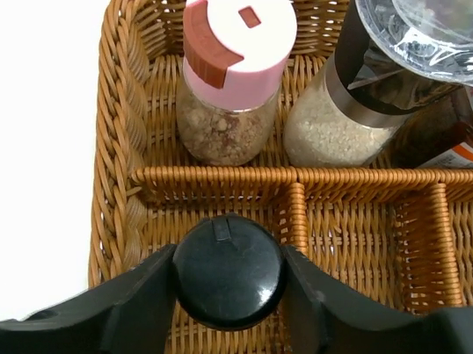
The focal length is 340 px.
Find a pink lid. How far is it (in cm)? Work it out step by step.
Position in the image: (238, 38)
Opposite edges: (185, 54), (288, 54)
Apparent size = 288 - 185 = 103 px
Physical size ≈ 4.3 cm
Distance from the camera = focal length * physical size / apparent size = 340 * 4.3 / 103 = 14.2 cm
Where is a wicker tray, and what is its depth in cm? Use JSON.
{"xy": [424, 240], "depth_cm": 20.7}
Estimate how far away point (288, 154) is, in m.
0.23
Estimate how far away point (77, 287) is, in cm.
22.1
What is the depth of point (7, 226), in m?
0.22
